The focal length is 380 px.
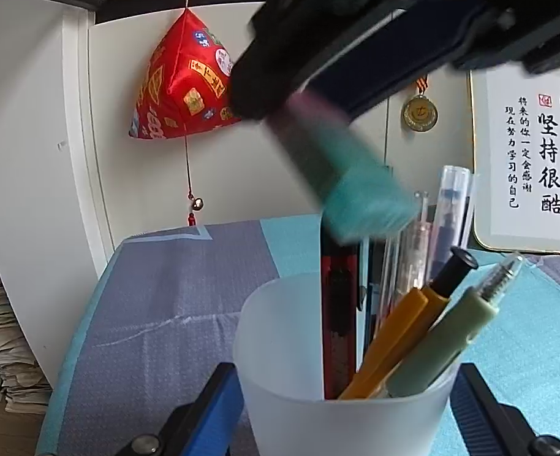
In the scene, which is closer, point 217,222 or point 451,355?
point 451,355

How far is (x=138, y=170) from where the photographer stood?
0.625 m

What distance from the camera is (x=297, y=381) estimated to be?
0.150m

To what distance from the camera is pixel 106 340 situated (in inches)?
10.06

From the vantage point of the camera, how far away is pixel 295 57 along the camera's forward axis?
73 mm

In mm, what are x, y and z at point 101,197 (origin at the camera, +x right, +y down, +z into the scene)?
(-329, -62, 633)

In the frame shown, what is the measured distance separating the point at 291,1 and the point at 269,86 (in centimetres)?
2.2

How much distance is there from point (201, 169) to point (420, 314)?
0.582 m

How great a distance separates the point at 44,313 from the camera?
0.632 meters

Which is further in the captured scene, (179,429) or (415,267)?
(415,267)

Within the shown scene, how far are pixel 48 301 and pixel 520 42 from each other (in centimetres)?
77.7

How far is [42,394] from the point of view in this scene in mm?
769

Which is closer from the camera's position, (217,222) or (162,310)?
(162,310)

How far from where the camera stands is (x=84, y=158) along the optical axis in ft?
1.956

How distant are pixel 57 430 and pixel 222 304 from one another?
0.163 metres

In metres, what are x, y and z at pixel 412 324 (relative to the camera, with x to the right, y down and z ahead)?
(0.037, 0.027, 0.099)

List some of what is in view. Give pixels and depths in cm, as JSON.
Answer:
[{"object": "red hanging ornament", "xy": [184, 88], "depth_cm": 43.9}, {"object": "framed calligraphy sign", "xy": [540, 162], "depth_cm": 34.7}, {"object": "medal", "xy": [420, 113], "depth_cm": 63.3}, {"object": "blurred eraser", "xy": [350, 180], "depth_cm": 6.9}, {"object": "translucent white cup", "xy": [344, 426], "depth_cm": 8.9}]

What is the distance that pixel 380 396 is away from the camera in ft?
0.345
